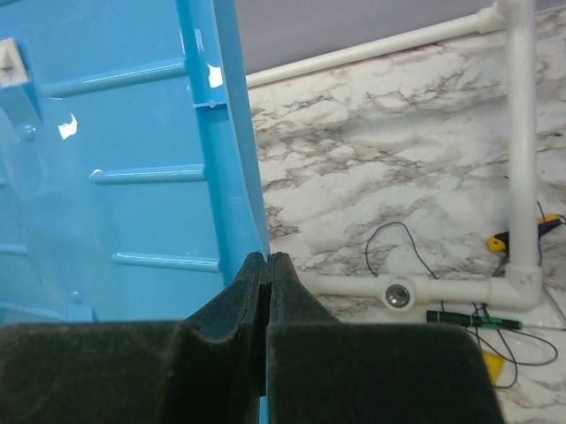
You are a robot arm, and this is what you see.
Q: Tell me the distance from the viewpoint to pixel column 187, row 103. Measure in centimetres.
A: about 13 centimetres
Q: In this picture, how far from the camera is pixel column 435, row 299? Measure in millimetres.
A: about 416 millimetres
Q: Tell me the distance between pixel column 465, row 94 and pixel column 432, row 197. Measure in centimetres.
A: about 17 centimetres
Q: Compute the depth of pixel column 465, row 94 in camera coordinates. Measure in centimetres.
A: about 51 centimetres
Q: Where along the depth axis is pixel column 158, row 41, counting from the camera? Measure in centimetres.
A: about 13 centimetres
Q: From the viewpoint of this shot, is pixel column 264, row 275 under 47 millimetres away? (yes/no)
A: no
